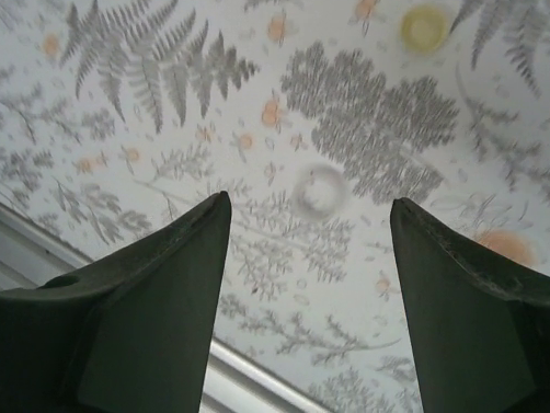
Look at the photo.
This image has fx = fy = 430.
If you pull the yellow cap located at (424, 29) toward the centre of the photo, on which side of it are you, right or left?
Left
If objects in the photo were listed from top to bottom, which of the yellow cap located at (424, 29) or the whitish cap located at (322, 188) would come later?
The whitish cap
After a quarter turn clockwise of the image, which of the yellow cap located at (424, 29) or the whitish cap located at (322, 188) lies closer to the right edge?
The yellow cap
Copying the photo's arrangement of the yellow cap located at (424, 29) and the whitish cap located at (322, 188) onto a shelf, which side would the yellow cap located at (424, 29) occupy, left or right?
Right
